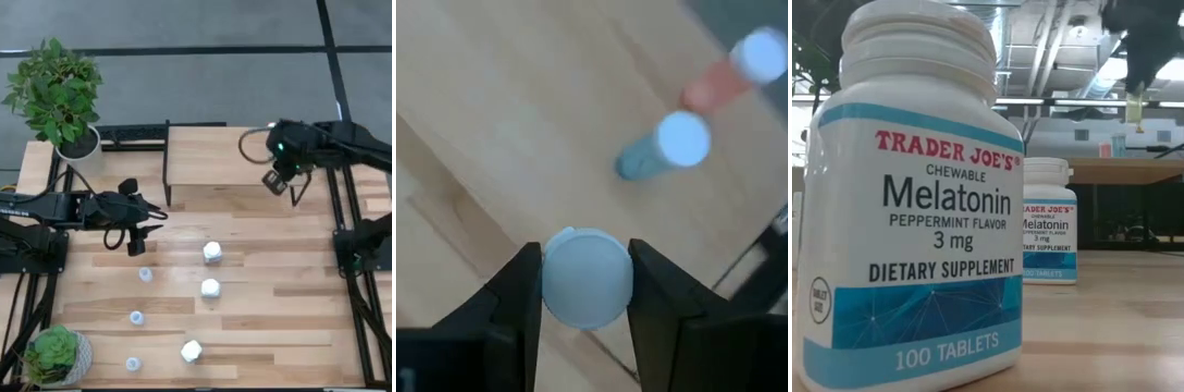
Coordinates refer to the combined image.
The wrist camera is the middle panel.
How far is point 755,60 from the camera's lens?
0.621ft

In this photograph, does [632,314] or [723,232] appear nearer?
[632,314]

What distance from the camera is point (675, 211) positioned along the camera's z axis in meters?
0.24

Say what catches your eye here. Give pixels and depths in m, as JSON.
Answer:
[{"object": "pale-capped bottle", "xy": [588, 277], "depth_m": 0.094}]

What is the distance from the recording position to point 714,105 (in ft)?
0.77

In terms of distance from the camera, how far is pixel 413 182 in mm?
321

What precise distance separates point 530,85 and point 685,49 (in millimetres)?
111

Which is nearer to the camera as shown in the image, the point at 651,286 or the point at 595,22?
the point at 651,286

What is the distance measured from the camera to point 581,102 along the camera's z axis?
0.23 m

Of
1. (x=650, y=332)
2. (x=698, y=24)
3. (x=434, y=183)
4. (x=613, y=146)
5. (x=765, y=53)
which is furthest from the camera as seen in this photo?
(x=434, y=183)

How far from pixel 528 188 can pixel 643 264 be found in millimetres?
133

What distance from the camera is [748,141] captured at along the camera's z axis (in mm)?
258

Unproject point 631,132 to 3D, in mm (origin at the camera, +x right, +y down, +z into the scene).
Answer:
(24, -41, 233)

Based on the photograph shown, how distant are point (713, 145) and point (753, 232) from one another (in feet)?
0.21

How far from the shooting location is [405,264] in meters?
0.31

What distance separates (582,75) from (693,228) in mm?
121

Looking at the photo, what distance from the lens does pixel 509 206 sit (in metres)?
0.20

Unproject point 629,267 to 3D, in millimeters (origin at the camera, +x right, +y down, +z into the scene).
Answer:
(9, 18, 92)
